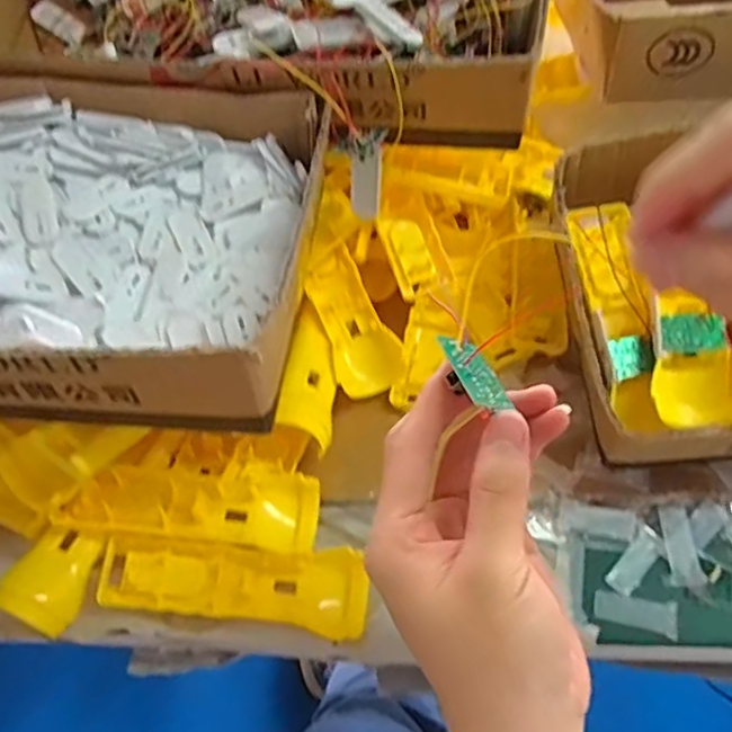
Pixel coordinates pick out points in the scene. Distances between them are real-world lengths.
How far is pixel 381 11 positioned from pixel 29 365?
32.3cm

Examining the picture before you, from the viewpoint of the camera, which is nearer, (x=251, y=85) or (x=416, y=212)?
(x=251, y=85)

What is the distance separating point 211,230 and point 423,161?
0.17 metres

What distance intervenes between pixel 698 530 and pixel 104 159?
0.45 m

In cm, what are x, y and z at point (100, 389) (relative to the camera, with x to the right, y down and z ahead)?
(-13.6, 1.2, 35.9)

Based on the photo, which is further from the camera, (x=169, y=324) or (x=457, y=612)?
(x=169, y=324)

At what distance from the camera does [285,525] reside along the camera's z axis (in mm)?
441

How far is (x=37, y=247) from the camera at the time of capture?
415 mm

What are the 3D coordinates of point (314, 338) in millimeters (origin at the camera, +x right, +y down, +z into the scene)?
(-37, -20, 510)

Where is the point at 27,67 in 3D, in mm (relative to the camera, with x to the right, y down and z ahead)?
(-227, -200, 468)

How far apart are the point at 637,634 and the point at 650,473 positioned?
0.10 metres

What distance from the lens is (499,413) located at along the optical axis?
26.1cm

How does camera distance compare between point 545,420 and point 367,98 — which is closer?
point 545,420

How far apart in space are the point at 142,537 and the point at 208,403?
131mm

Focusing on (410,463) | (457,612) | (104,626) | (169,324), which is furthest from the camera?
(104,626)

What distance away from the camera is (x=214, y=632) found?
43.3 centimetres

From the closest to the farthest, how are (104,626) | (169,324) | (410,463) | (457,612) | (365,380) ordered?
(457,612), (410,463), (169,324), (104,626), (365,380)

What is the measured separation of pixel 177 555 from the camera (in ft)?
1.45

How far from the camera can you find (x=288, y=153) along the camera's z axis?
0.48 meters

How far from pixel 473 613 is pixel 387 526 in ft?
0.14

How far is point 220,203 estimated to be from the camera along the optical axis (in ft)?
1.45

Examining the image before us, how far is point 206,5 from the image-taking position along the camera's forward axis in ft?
1.75

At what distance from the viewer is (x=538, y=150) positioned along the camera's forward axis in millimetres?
568
